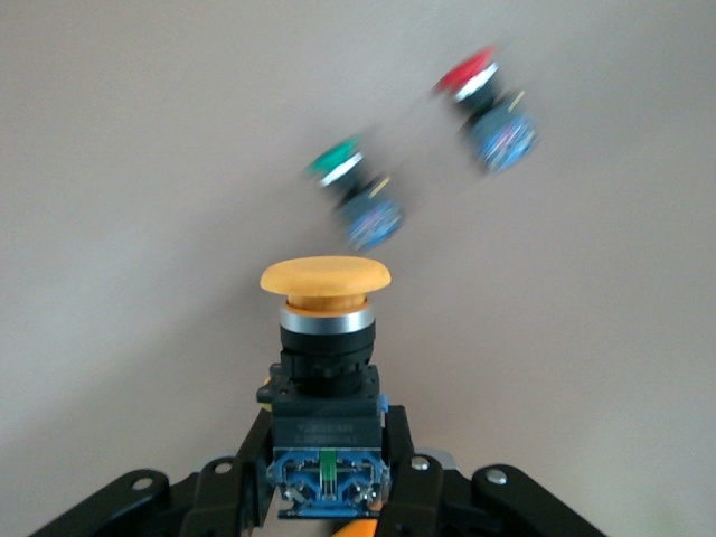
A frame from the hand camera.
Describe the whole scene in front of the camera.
A black gripper holds a push button with a wide yellow cap, a metallic ring and a dark body with a blue base. Two similar buttons, one with a green cap and one with a red cap, lie blurred on a plain greyish surface behind it.
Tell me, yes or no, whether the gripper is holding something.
Yes, the gripper is holding a push button.
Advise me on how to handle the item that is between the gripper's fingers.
Keep a steady grip on its body and avoid pressing the cap.
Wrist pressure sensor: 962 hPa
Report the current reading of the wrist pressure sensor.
962 hPa
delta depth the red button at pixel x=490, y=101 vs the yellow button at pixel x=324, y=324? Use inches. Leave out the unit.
7
